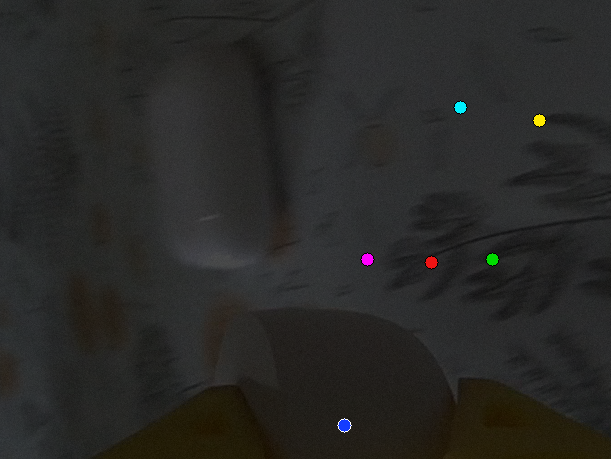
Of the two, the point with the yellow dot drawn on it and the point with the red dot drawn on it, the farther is the point with the red dot drawn on it.
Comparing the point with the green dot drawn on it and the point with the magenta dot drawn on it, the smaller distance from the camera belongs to the point with the green dot drawn on it.
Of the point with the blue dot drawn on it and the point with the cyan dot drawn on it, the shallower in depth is the point with the blue dot drawn on it.
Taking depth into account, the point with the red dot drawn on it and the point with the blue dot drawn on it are 7.1 cm apart.
